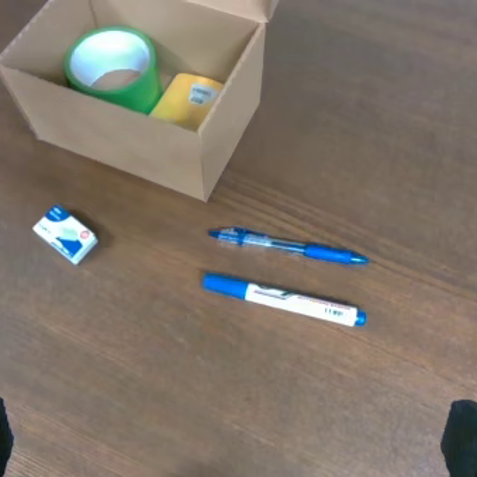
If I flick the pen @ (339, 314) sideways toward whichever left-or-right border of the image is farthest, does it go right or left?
left
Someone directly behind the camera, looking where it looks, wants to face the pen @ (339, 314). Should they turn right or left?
right
